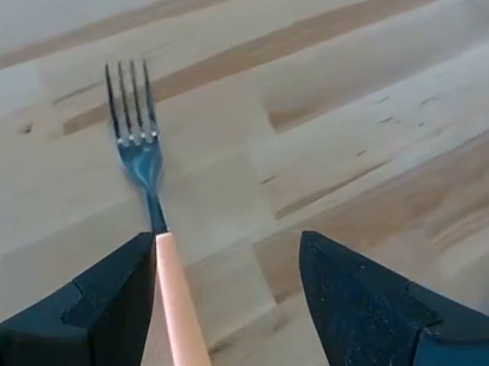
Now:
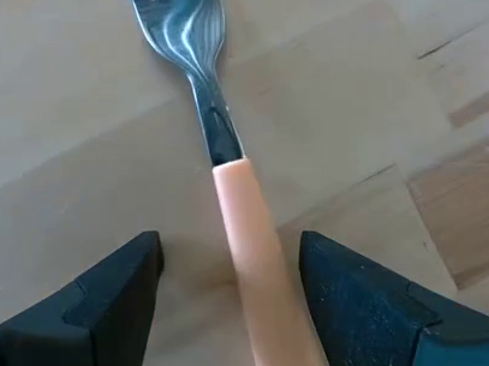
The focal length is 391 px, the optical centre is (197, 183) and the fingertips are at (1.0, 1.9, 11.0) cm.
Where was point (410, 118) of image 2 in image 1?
[254, 213]
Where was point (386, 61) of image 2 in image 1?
[244, 184]
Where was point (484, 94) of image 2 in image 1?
[293, 202]
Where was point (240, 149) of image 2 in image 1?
[167, 228]
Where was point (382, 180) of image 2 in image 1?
[239, 246]
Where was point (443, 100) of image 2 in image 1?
[272, 205]
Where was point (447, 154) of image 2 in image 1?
[272, 232]
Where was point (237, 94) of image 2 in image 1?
[167, 197]
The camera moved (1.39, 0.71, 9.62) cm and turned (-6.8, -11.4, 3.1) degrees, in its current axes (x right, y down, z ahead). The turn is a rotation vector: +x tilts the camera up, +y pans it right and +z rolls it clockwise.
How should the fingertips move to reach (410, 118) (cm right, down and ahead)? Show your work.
Match in image 1: (254, 213)
Lens distortion: small
With the camera's turn undone = (254, 213) rotated by (6.8, 11.4, -3.1) degrees = (337, 161)
Shift in x = 337 - 410 = -73 px
Pixels from centre = 337 - 197 = 140 px
Depth = (focal length × move right - pixels from centre × move ahead) / shift = (391 × 1.39 - 140 × 9.62) / (-73) = (543.49 - 1346.8) / (-73) = -803.31 / (-73) = 11.0 cm
Right of the camera = (x - centre x) × depth / focal length = (410 - 197) × 11.0 / 391 = 6.0 cm
Down from the camera = (y - centre y) × depth / focal length = (118 - 183) × 11.0 / 391 = -1.8 cm
From the fingertips = (right, down, depth) - fingertips = (6.0, -1.8, 11.0) - (1.0, 1.9, 11.0) = (5.0, -3.7, 0.0) cm
Between the fingers? no
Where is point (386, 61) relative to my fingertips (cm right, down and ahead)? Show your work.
Match in image 1: (244, 184)
Lens distortion: small
With the camera's turn undone = (244, 184) rotated by (6.8, 11.4, -3.1) degrees = (325, 131)
Shift in y = 131 - 61 = 70 px
Pixels from centre = 131 - 183 = -52 px
Depth = (focal length × move down - pixels from centre × move ahead) / shift = (391 × 0.71 - (-52) × 9.62) / 70 = (277.61 - (-500.24)) / 70 = 777.85 / 70 = 11.1 cm
Right of the camera = (x - centre x) × depth / focal length = (386 - 197) × 11.1 / 391 = 5.4 cm
Down from the camera = (y - centre y) × depth / focal length = (61 - 183) × 11.1 / 391 = -3.5 cm
From the fingertips = (right, down, depth) - fingertips = (5.4, -3.5, 11.1) - (1.0, 1.9, 11.0) = (4.4, -5.4, 0.1) cm
Between the fingers? no
